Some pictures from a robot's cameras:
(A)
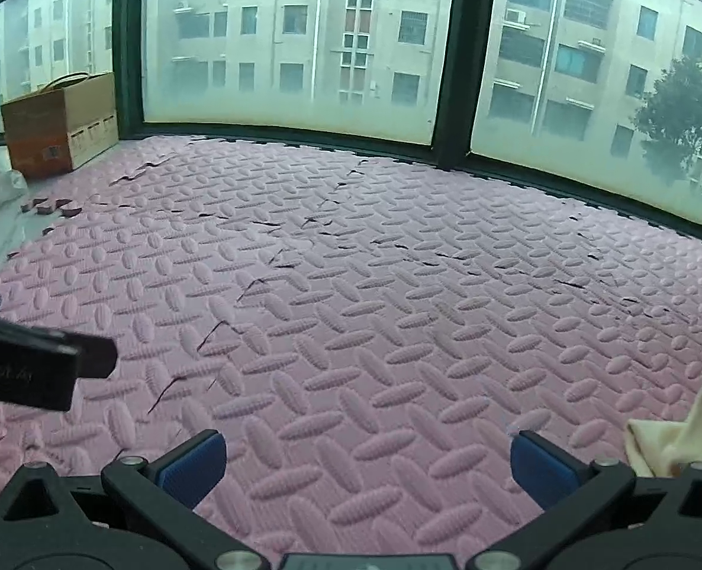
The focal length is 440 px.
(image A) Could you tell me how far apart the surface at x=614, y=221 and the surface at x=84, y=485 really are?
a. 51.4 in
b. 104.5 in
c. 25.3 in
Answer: c.
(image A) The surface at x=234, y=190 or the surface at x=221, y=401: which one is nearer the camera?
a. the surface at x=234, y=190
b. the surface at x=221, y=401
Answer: b.
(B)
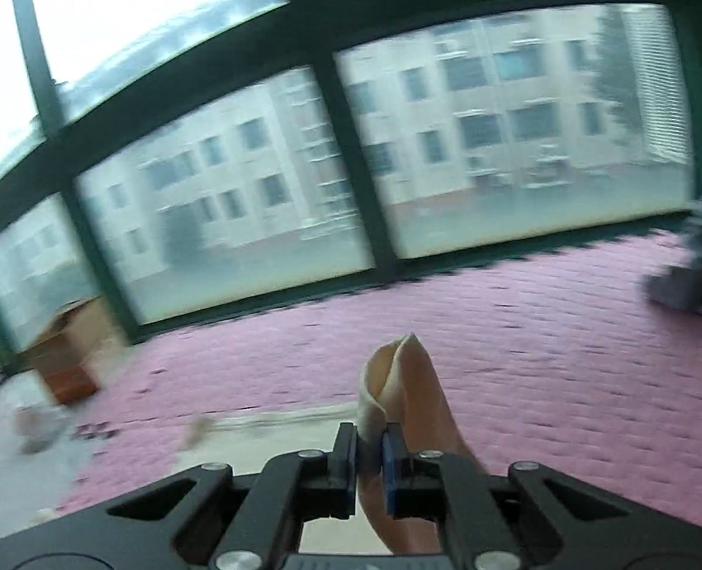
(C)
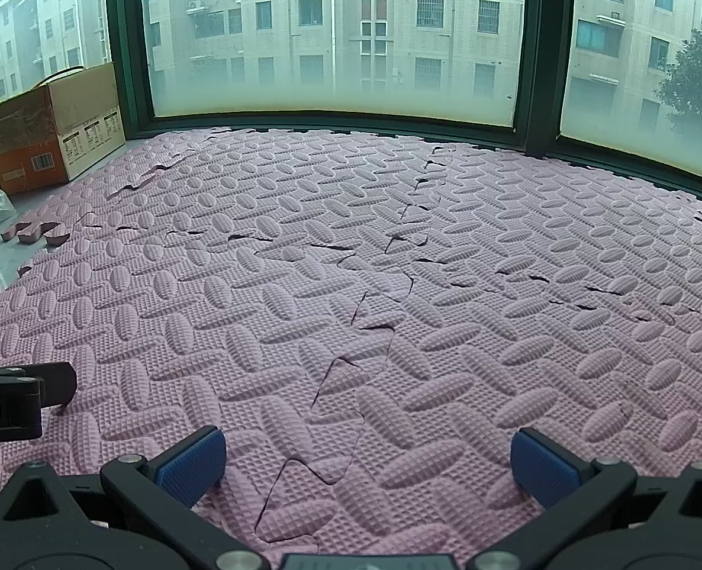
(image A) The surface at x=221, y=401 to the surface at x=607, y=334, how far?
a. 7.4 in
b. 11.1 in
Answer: b.
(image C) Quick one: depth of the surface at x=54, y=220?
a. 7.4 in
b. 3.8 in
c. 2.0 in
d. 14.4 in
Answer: d.
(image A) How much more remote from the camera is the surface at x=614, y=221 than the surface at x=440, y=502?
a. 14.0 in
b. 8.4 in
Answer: a.
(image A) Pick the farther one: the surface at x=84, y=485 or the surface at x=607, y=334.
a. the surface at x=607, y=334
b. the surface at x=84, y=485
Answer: a.
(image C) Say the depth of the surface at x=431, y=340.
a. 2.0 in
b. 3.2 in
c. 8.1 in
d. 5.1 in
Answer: c.
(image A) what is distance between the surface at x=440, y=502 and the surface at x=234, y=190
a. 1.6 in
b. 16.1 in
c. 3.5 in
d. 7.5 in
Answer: b.
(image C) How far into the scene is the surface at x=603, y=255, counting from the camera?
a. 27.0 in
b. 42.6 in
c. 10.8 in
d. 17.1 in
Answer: c.
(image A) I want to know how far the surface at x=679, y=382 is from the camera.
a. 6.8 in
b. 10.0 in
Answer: b.
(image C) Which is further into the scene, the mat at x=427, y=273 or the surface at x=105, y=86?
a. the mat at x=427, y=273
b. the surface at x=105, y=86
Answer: b.
